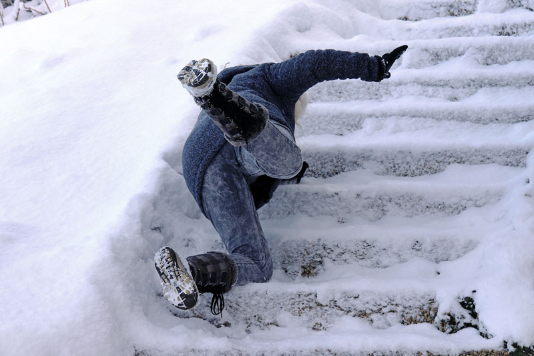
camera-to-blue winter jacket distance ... 8.8ft.
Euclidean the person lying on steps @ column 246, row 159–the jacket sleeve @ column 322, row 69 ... 1.7ft.
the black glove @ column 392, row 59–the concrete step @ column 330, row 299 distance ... 3.6ft.
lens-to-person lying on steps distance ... 8.2ft.
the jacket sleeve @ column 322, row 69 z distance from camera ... 8.5ft.
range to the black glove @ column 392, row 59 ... 8.8ft.
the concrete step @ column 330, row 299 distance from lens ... 8.5ft.
